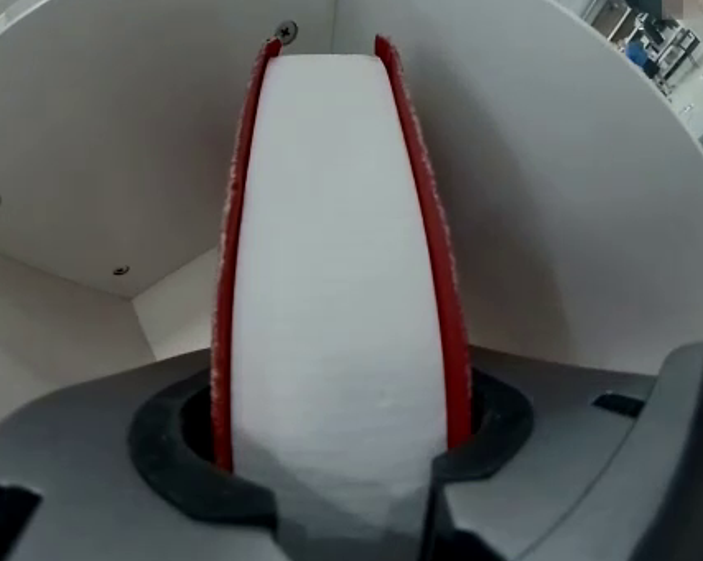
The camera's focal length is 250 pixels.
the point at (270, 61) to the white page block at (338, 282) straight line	3.8 in
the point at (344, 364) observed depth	2.3 in
